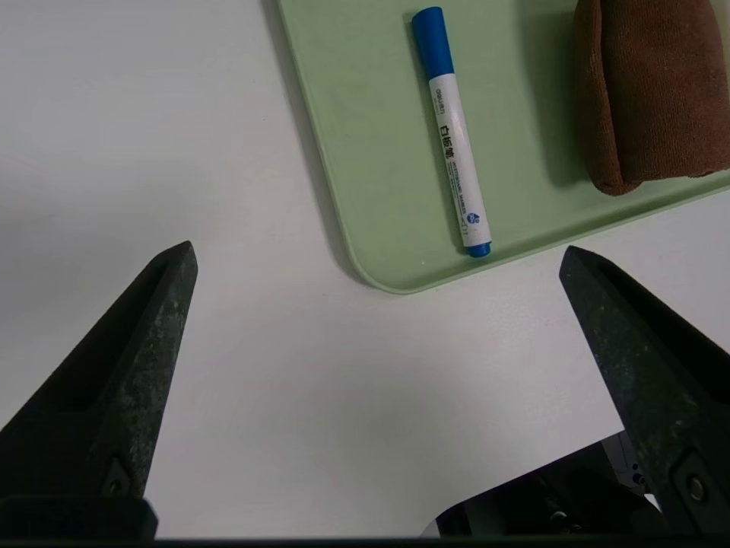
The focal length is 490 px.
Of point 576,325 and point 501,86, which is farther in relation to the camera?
point 576,325

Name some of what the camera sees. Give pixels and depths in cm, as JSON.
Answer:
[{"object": "blue-capped marker", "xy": [455, 138], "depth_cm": 28.5}, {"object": "green tray", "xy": [372, 189], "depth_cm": 28.7}, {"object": "brown rolled towel", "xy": [653, 92], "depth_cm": 27.4}]

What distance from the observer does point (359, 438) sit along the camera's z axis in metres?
0.293

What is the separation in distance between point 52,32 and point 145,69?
1.88 inches

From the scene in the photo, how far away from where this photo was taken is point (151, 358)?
0.291 feet

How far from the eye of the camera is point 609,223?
336mm

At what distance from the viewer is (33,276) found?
241 mm

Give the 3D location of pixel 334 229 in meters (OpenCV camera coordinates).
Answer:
(-0.018, -0.026, 0.285)

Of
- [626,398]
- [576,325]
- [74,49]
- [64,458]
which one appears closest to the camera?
[64,458]

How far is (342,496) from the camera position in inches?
11.47

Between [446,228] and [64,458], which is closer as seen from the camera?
[64,458]

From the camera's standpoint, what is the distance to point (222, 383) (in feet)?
0.885

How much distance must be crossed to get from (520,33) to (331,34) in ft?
0.402

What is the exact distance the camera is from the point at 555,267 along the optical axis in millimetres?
327

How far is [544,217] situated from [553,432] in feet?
0.468

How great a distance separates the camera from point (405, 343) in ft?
0.983

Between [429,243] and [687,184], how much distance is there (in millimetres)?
199

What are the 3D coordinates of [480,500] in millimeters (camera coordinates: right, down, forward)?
(74, 146, 318)
